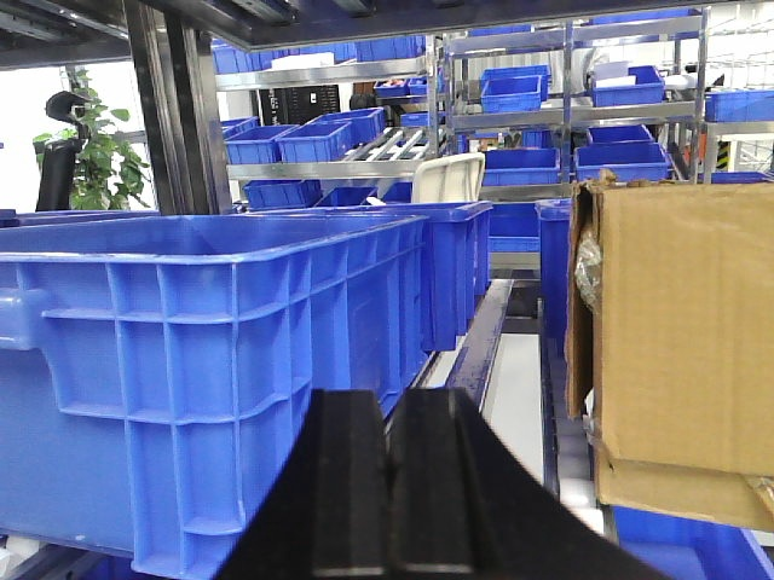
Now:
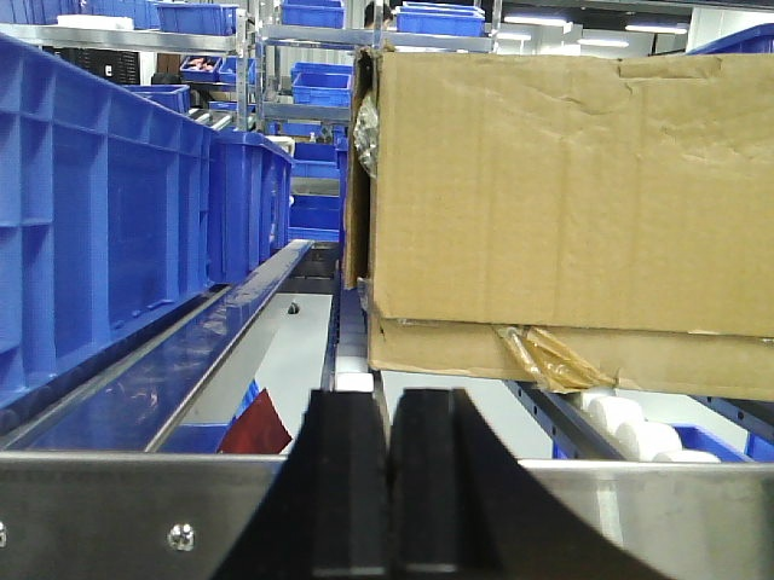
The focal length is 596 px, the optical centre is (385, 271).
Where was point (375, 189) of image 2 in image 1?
[599, 326]
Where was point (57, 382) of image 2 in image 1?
hidden
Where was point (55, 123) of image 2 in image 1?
[311, 296]
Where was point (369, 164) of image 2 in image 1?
[592, 302]
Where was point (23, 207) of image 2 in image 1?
[292, 377]
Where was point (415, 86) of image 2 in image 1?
[642, 224]
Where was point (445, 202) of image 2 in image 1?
[681, 343]
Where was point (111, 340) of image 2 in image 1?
hidden
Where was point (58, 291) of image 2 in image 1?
hidden
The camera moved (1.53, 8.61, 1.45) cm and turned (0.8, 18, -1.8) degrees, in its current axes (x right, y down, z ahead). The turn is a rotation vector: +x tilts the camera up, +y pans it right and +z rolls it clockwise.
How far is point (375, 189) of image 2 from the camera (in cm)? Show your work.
In image 1: (599, 326)
Lens distortion: small
Without the rotation = (599, 326) rotated by (-0.8, -18, 1.8) degrees = (402, 334)
Shift in y = 334 - 189 = 145 px
Pixels from centre = 334 - 271 = 63 px
Depth = (focal length * move down - pixels from centre * move ahead) / shift = (596 * 8.61 - 63 * 1.45) / 145 = (5131.56 - 91.35) / 145 = 5040.21 / 145 = 34.8 cm
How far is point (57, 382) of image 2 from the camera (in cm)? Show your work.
In image 1: hidden, so can't triangulate
Depth ≈ 30.3 cm
